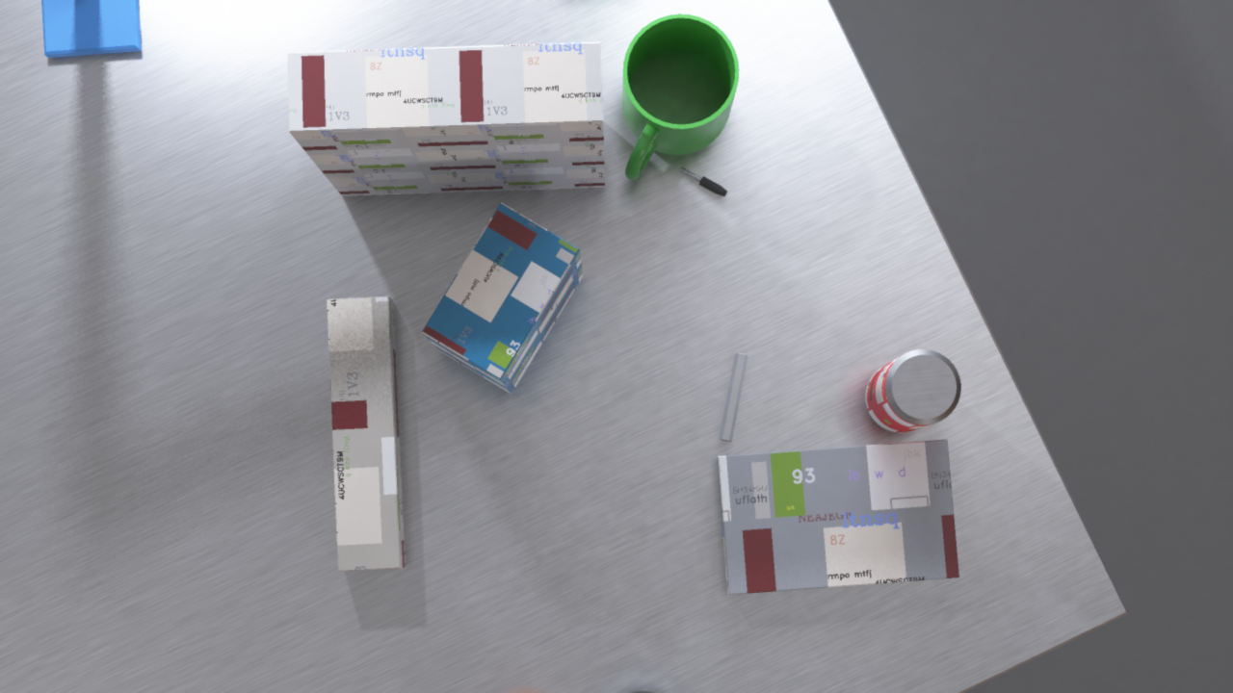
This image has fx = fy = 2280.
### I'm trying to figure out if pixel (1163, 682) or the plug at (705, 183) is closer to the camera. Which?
The plug at (705, 183).

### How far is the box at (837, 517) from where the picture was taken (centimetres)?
169 centimetres, roughly.

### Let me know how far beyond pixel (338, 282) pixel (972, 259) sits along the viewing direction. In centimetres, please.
Around 72 centimetres deeper.

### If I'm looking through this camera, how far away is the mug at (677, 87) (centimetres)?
I'd say 173 centimetres.

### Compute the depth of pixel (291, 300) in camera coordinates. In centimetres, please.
Depth: 172 centimetres.

